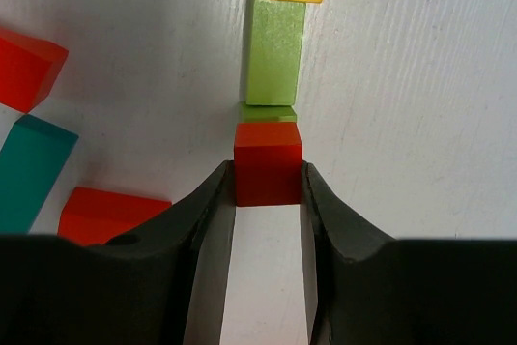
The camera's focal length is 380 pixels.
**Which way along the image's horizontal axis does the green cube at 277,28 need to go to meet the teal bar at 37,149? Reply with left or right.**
left

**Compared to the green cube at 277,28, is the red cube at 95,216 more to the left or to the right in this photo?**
left

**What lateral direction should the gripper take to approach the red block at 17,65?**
left

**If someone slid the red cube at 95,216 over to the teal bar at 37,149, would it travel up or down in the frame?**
up

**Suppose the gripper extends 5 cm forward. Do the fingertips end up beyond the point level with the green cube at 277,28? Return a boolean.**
false

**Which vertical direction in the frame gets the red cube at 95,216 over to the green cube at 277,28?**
up

